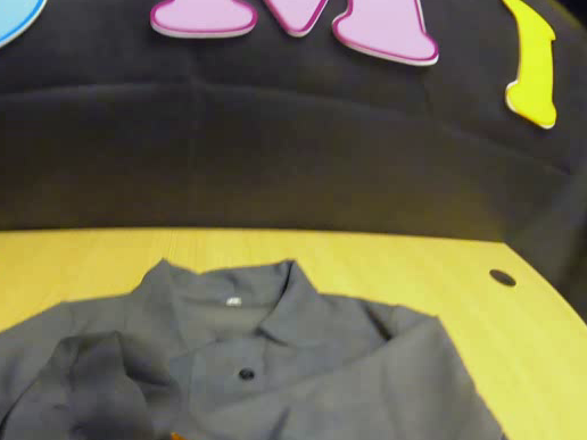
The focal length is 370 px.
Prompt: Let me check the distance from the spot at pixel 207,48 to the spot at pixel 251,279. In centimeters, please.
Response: Looks like 31.2 cm.

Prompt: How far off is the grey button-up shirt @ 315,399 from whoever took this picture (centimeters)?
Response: Its depth is about 27.0 cm.

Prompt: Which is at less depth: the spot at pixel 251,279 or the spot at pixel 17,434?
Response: The spot at pixel 17,434 is closer.

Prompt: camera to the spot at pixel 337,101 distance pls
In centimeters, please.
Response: That's 45.8 cm.

